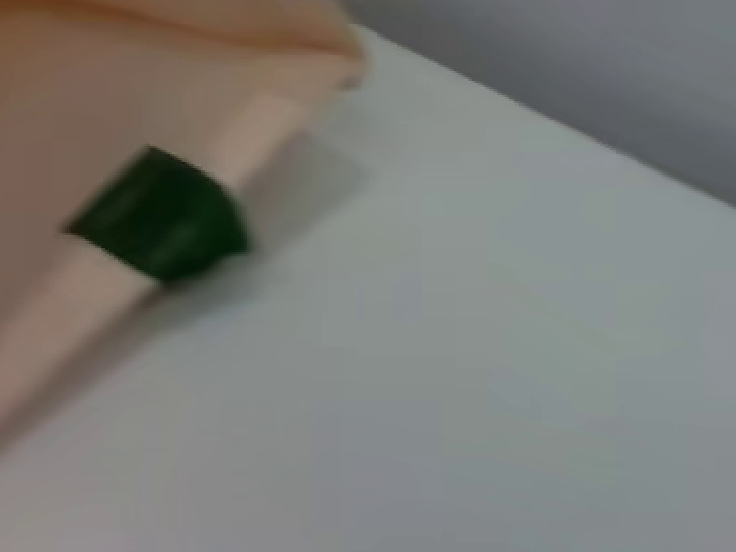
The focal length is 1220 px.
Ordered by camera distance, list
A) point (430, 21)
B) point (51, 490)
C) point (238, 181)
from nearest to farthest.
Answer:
point (51, 490), point (238, 181), point (430, 21)

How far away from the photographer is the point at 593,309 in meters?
0.403

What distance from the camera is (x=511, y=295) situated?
403 mm

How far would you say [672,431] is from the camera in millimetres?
375

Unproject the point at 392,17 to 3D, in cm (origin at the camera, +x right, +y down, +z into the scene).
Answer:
(1.0, -11.1, 52.2)

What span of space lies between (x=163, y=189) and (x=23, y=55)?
0.090 metres

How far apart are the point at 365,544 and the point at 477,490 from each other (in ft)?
0.123

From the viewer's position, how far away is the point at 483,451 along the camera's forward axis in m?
0.362

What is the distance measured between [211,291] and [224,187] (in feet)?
0.111

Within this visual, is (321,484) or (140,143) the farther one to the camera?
(140,143)

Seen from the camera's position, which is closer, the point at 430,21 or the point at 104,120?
the point at 104,120

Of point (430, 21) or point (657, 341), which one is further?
point (430, 21)

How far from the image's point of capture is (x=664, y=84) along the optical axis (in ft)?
1.533

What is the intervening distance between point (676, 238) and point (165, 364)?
0.598 ft

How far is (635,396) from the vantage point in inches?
15.05

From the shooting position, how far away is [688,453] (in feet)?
1.218

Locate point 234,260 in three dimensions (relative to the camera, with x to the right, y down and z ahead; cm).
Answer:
(-4.4, -0.5, 39.8)

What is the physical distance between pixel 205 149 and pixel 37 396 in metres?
0.097

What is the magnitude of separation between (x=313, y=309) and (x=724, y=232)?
150 mm

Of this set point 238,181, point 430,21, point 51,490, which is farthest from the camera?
point 430,21

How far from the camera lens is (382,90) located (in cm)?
46.7

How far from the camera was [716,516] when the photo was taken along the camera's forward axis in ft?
1.174

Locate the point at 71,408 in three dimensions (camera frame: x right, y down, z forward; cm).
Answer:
(-8.6, 3.8, 35.5)
